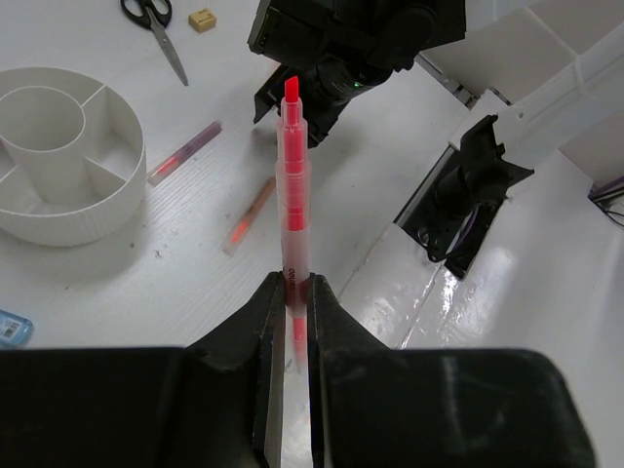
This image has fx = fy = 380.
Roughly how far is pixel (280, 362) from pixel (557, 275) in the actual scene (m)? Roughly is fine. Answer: around 0.64m
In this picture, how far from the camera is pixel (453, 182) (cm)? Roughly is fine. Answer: around 52cm
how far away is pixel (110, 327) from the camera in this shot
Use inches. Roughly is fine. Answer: around 14in
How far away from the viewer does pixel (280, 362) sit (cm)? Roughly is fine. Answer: around 9cm
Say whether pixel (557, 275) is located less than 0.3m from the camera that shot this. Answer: no
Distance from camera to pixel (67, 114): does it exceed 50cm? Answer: no
